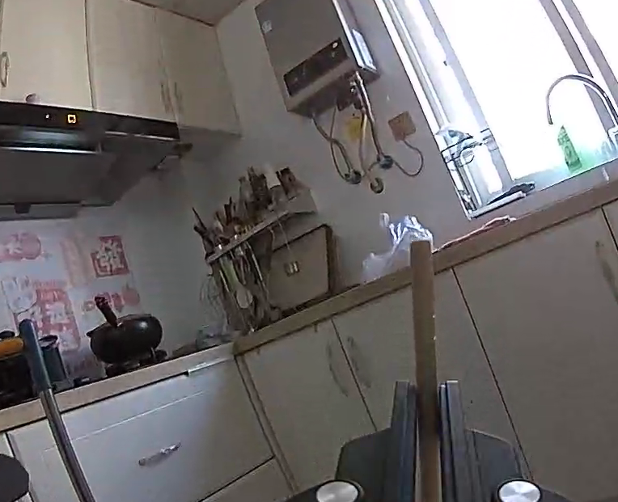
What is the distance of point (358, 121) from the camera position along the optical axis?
71.91 inches

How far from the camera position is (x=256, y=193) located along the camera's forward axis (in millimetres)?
2008

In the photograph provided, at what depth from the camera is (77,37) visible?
1.640 metres

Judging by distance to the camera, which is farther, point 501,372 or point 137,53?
point 137,53

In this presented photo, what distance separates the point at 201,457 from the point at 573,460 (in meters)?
1.006

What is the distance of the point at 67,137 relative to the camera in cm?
140.7

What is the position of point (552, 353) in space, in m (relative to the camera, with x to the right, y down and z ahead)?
(0.561, 0.241, 1.050)

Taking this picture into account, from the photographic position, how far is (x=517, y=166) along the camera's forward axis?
5.164ft

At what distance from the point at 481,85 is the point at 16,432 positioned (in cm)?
174.4

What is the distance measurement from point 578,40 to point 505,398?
1222mm

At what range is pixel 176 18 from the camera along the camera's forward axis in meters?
2.128

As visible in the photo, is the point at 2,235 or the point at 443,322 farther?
the point at 2,235

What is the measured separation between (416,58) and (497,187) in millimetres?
583

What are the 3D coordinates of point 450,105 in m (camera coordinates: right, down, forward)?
(0.491, -0.530, 1.694)

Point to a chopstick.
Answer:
(425,382)

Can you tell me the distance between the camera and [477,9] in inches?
63.41

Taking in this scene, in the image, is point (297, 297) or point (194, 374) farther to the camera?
point (297, 297)

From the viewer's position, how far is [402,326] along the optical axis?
4.180 feet
